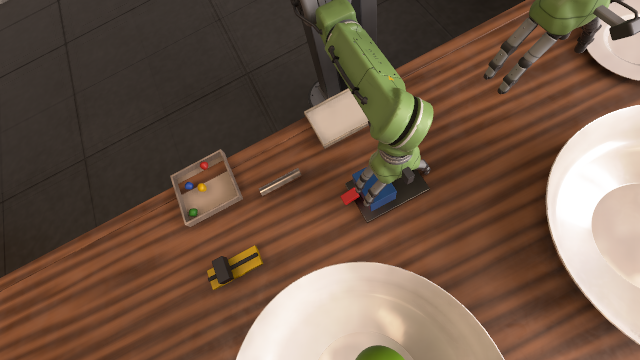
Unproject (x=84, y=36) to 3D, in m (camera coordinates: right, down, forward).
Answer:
(-1.903, -1.160, 2.516)

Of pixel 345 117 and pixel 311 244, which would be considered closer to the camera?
pixel 311 244

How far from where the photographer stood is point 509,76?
1.642 feet

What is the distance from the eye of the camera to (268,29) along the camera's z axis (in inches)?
85.62

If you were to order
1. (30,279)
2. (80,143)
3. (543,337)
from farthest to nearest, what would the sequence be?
(80,143), (30,279), (543,337)

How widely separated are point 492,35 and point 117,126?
2.214 metres

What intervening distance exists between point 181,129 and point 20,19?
2.234 m

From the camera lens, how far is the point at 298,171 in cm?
84.0

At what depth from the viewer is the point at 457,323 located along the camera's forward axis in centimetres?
60.6

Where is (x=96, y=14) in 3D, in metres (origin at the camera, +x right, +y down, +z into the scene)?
(-1.863, -1.379, 2.595)

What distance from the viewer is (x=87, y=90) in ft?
7.474

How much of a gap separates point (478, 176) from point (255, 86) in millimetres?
1591

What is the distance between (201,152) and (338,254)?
4.622ft

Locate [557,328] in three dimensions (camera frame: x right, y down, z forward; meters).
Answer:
(0.486, 0.304, 0.637)

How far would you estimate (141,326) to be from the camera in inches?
31.16

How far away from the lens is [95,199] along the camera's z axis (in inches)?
75.21

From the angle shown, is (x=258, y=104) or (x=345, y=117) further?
(x=258, y=104)

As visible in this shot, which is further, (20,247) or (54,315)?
(20,247)

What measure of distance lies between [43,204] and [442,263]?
93.89 inches

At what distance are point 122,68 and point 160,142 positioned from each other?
0.798 meters

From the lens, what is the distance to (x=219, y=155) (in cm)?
92.8

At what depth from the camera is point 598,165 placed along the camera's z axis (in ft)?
2.328

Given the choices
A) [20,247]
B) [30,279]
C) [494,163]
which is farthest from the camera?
[20,247]
